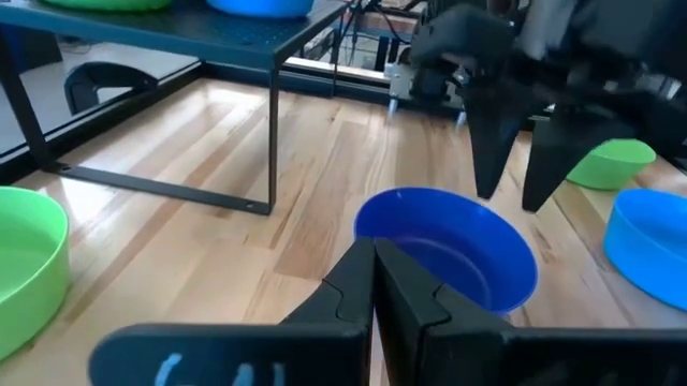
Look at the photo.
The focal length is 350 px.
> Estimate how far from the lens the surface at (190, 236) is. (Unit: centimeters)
Looking through the camera, the surface at (190, 236) is about 26.2 centimeters away.
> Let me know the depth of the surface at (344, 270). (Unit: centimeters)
The distance from the camera to the surface at (344, 270) is 8.0 centimeters.
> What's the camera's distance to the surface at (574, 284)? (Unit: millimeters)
The distance from the camera to the surface at (574, 284) is 275 millimeters.
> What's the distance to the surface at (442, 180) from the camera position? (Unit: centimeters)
The surface at (442, 180) appears at a camera distance of 38.2 centimeters.
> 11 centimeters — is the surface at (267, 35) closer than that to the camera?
no
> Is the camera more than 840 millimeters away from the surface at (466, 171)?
no
